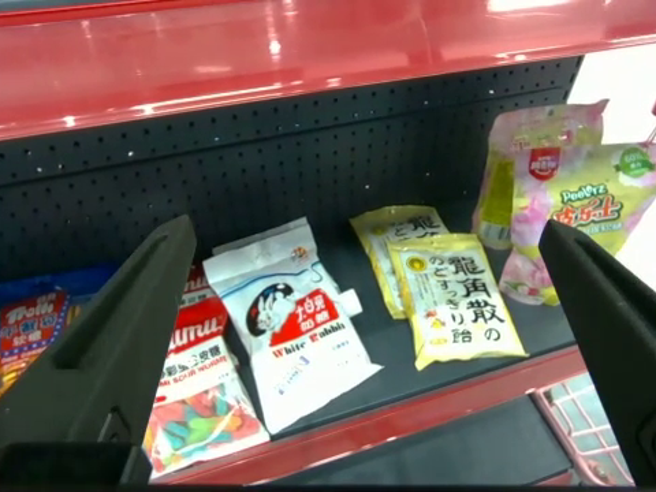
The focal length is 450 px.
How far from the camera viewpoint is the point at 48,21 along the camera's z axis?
16.0 cm

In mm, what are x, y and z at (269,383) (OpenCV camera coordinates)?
(-62, 149, 484)

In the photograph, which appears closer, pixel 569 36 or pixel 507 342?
pixel 569 36

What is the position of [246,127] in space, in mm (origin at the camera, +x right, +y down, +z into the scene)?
(-98, -142, 546)

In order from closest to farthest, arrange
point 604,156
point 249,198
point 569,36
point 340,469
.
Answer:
1. point 569,36
2. point 604,156
3. point 249,198
4. point 340,469

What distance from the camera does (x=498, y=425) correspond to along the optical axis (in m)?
0.86

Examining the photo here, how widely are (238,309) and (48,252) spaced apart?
0.26 metres

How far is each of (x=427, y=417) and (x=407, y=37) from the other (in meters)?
0.43

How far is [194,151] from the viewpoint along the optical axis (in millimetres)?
544

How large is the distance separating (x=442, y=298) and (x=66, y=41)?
476 mm

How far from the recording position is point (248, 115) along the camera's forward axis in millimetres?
539

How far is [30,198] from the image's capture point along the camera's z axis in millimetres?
519

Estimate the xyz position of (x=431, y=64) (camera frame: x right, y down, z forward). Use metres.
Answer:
(0.046, -0.080, 0.198)

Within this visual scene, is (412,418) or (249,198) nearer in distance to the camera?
(412,418)

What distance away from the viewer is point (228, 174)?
1.890 ft

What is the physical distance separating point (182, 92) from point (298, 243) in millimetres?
410

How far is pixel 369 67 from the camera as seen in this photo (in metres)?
0.19

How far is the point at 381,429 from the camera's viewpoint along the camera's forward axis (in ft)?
1.62

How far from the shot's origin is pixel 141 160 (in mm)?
531

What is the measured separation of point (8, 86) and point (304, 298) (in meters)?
0.40

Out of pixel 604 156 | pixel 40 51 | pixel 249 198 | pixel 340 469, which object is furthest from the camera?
pixel 340 469

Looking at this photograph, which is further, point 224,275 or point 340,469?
point 340,469

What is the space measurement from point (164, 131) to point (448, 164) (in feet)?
1.32
